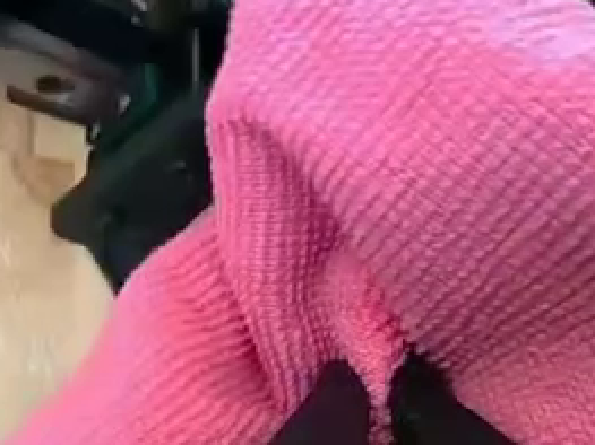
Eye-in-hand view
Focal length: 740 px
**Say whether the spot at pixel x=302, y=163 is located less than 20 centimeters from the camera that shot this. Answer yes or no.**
yes

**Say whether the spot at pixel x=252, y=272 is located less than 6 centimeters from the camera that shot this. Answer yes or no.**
no

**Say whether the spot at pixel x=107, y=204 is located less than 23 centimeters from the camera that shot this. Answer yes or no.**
yes

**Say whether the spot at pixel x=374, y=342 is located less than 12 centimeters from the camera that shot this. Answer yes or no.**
yes

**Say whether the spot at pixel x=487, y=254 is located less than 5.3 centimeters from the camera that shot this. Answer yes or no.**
no

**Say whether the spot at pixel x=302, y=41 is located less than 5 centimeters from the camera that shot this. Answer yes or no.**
no

